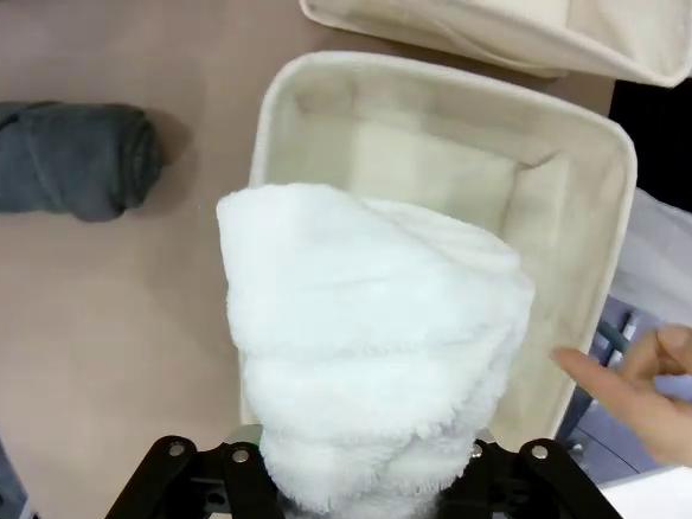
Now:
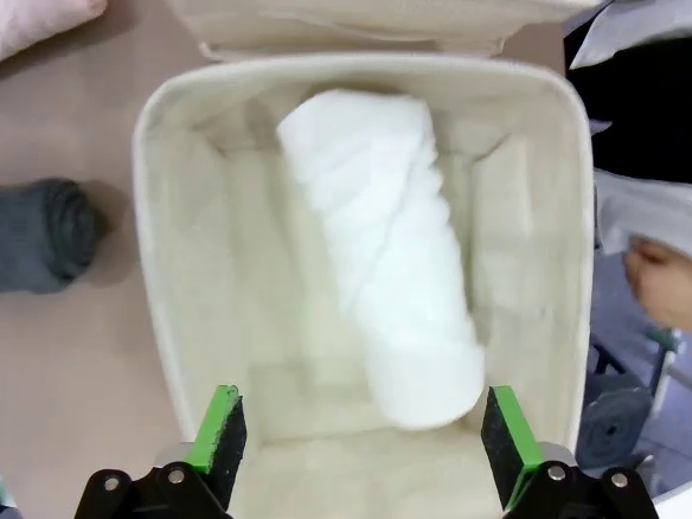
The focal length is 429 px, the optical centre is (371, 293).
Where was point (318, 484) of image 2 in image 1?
hidden
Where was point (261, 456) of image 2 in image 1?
hidden
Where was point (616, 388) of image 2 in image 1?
hidden
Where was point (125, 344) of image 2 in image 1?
[158, 275]
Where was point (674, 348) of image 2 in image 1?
[623, 350]
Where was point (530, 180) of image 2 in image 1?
[566, 199]
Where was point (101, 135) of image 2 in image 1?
[173, 65]
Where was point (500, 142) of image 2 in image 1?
[548, 160]
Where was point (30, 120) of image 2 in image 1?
[92, 32]
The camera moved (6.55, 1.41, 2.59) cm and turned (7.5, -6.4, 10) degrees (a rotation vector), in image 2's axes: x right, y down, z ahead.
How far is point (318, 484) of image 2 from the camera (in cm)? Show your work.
In image 1: hidden, so can't triangulate
Depth by eye ≈ 29.3 cm
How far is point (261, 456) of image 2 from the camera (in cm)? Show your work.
In image 1: hidden, so can't triangulate
Depth by eye ≈ 31.4 cm
